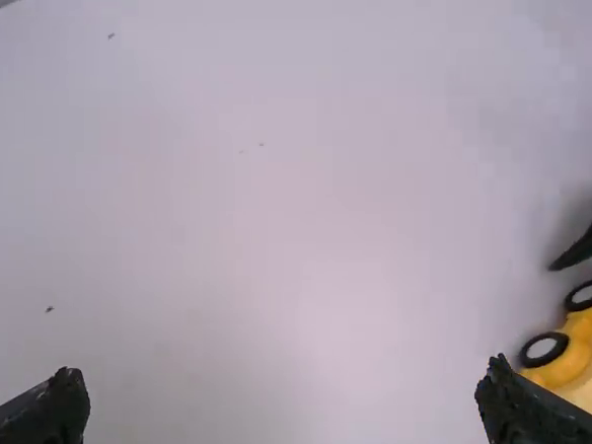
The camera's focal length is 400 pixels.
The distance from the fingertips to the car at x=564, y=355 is 7.5 inches.
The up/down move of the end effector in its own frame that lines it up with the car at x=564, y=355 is 2.8 inches down.
